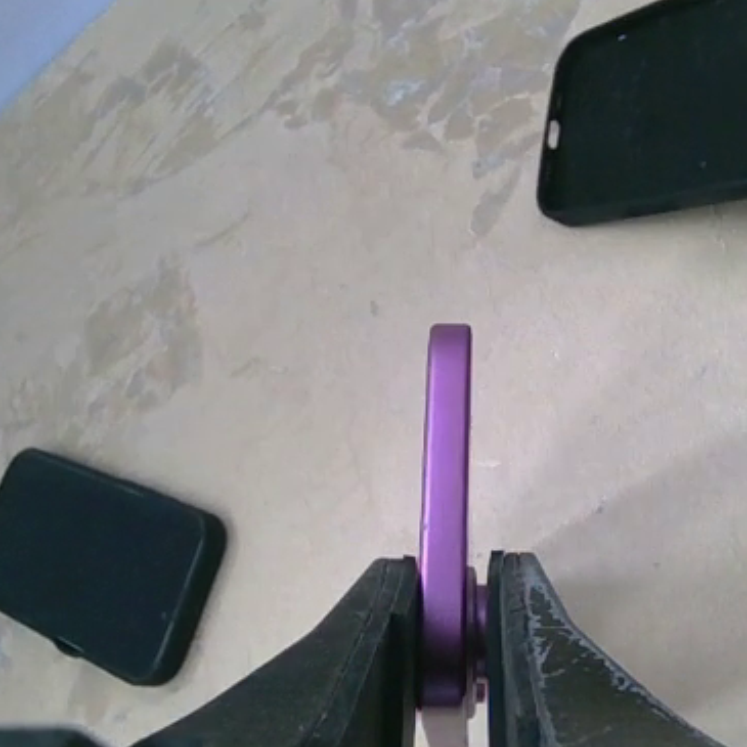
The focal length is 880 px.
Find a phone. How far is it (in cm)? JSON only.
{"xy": [93, 567], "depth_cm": 38.2}
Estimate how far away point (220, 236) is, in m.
0.429
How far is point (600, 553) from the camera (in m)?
0.292
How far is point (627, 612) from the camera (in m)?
0.282
